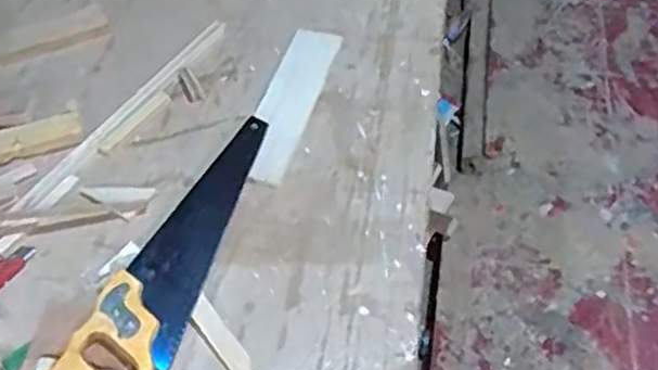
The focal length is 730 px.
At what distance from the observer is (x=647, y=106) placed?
5.888ft

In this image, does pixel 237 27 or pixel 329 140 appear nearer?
pixel 329 140

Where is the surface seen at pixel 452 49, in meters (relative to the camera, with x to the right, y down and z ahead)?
(0.354, -0.389, 2.116)

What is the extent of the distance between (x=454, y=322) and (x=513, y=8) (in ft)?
3.473

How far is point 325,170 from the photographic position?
3.032 ft

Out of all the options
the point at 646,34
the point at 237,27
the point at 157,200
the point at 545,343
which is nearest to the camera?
the point at 157,200

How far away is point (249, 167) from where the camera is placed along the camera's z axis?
911 millimetres

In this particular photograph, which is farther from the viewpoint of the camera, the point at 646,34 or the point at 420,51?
the point at 646,34

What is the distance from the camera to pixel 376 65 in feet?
3.457

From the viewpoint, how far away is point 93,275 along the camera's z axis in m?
0.829

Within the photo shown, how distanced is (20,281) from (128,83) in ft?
1.127

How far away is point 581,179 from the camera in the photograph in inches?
66.08

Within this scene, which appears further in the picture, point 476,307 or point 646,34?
point 646,34

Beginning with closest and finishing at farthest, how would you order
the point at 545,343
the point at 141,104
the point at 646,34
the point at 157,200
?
1. the point at 157,200
2. the point at 141,104
3. the point at 545,343
4. the point at 646,34

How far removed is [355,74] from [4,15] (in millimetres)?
579

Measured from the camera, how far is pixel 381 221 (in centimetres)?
87.3

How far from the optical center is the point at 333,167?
3.048 feet

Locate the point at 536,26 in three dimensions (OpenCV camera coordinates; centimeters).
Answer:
(57.2, -43.8, 204.9)

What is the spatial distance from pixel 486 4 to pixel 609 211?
81.3cm

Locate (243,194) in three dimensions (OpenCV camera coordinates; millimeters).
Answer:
(-105, 12, 889)

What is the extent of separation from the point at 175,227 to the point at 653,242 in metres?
1.105

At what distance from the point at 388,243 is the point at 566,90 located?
119.0 centimetres

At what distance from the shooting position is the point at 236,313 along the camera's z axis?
0.795m
